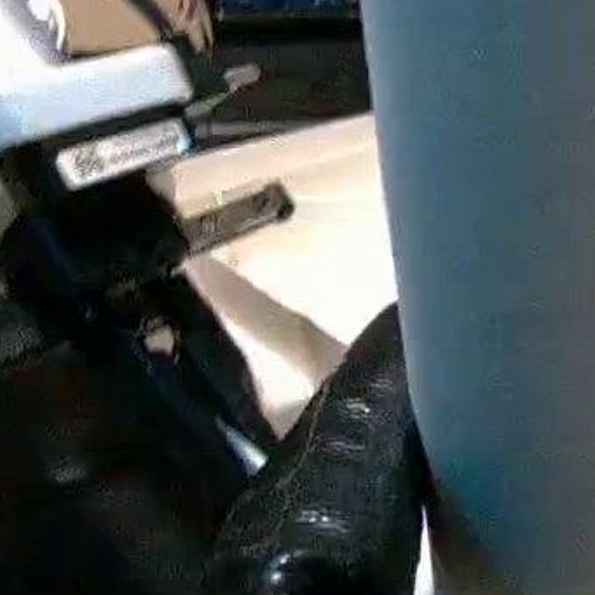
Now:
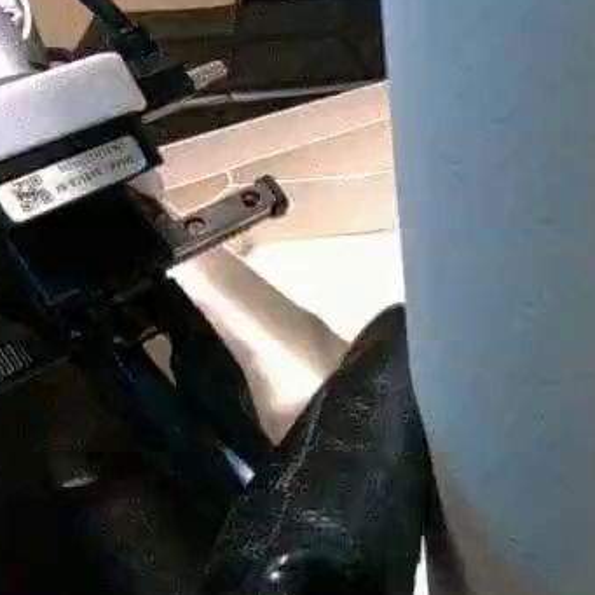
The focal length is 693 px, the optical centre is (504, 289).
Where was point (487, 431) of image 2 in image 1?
moved
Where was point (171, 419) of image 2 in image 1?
[175, 400]
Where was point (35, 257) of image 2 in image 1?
[55, 234]
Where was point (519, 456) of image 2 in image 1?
moved
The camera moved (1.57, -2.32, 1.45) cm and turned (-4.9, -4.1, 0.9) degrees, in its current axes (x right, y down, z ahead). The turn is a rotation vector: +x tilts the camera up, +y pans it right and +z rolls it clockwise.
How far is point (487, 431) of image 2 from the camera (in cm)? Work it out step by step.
Same point in image 1: it moved, so can't triangulate
Estimated depth ≈ 6.5 cm
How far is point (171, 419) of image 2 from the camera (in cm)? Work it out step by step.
Same point in image 1: (175, 400)
Lens distortion: small
Without the rotation = (175, 400) rotated by (4.9, 4.1, -0.9) degrees = (238, 342)
Disparity in y = 342 − 419 = -77 px
Pixels from centre = 342 − 289 = 53 px
Depth = (focal length × move down − pixels from centre × move ahead) / disparity = (693 × (-2.32) − 53 × 1.45) / (-77) = (-1607.76 − 76.85) / (-77) = -1684.61 / (-77) = 21.9 cm
